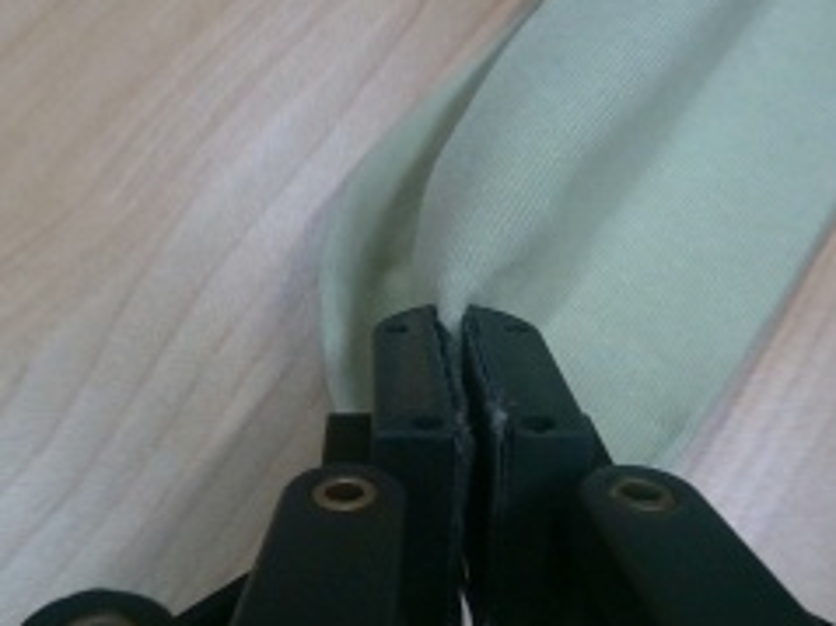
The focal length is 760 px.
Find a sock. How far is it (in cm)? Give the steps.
Position in the image: (606, 190)
Edges: (516, 32), (799, 272)
Apparent size = sqrt((799 - 516)^2 + (272 - 32)^2) = 371 px
Actual size: about 7.1 cm
Depth = focal length * actual size / apparent size = 760 * 7.1 / 371 = 14.5 cm
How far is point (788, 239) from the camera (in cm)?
14.5
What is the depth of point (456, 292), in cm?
11.1
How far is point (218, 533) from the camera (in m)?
0.12
